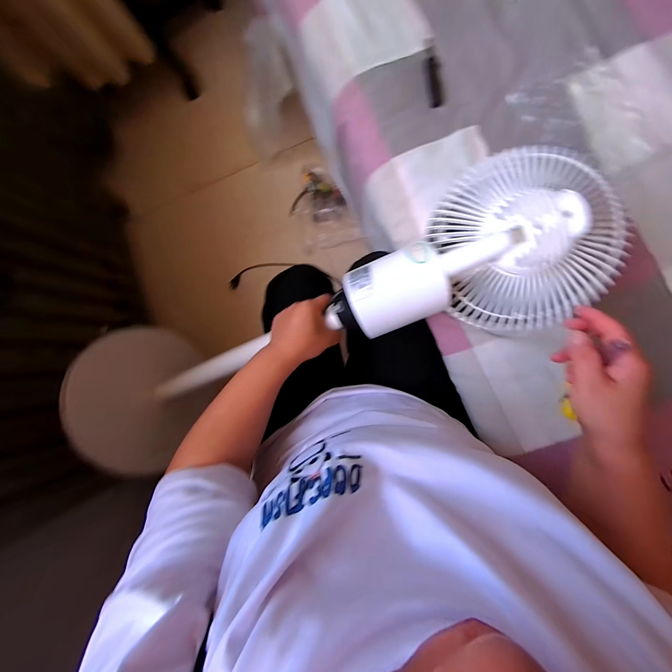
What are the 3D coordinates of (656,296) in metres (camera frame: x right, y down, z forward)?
(0.478, -0.059, 0.428)

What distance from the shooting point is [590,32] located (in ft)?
1.487

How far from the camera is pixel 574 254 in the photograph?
31.6 cm

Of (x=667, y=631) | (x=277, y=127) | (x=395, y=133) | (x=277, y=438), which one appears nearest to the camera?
(x=667, y=631)

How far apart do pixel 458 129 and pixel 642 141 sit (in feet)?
0.866

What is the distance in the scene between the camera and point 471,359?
1.452 ft

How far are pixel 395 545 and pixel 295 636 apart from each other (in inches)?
2.89

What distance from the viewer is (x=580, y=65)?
448 mm

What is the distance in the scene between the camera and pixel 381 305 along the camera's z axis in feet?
1.160

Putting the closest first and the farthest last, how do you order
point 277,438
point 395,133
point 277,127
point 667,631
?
point 667,631 → point 277,438 → point 395,133 → point 277,127

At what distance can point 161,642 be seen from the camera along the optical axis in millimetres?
150

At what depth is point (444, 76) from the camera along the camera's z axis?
474mm

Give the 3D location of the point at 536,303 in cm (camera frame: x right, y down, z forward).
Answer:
(23.4, -3.8, 33.6)

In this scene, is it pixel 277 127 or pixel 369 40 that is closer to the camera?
pixel 369 40

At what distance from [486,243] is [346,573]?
32.5 cm

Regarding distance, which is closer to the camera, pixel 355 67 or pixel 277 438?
pixel 277 438

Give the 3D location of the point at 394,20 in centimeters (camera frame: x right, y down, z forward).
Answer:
(9.9, -53.6, 48.9)

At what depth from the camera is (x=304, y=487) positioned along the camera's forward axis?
0.212 metres

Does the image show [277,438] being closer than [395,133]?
Yes

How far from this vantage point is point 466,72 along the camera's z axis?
1.541 ft

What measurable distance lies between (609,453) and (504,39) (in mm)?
627

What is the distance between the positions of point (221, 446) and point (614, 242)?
48.7 centimetres

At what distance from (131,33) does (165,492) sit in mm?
1197
